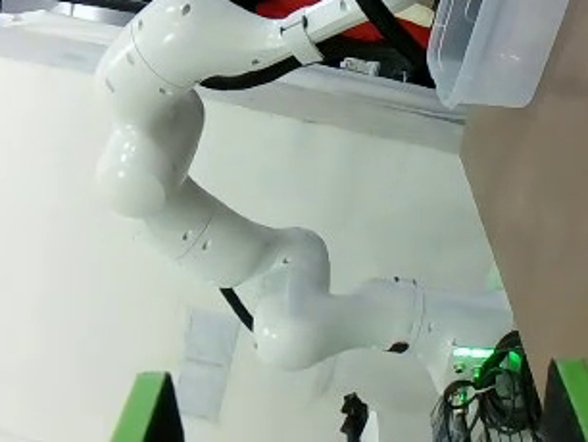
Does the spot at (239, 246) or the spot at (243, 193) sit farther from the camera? spot at (243, 193)
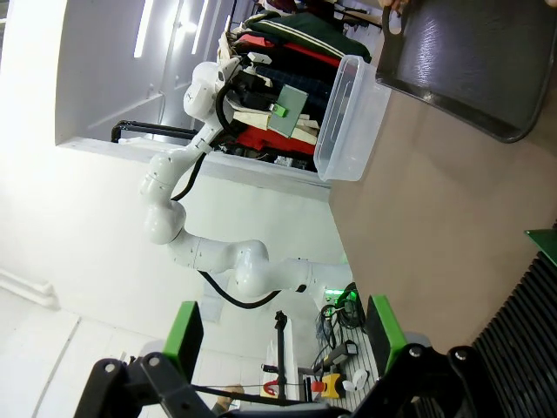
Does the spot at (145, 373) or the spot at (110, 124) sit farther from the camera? spot at (110, 124)
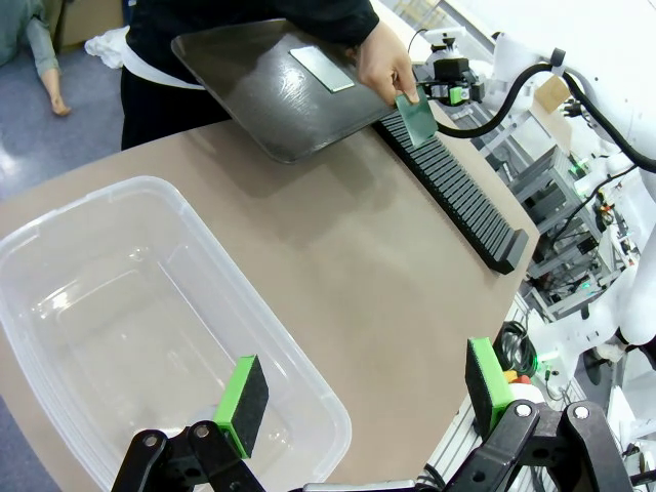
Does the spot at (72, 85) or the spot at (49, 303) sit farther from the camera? spot at (72, 85)
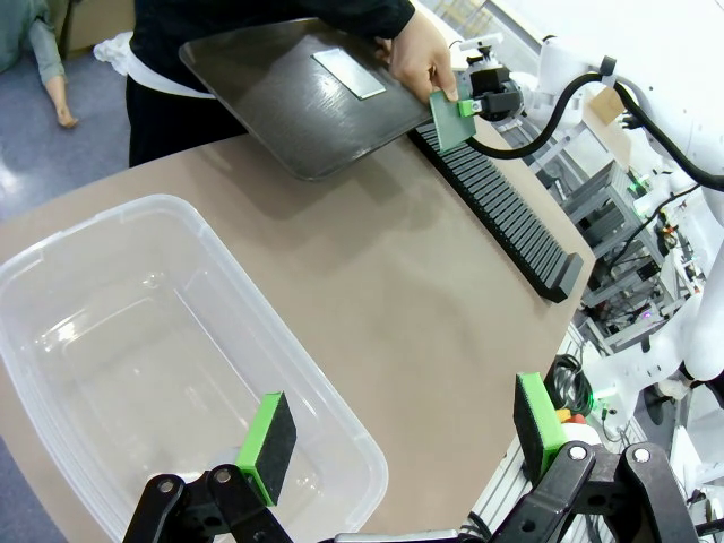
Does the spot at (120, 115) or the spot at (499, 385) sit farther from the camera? spot at (120, 115)
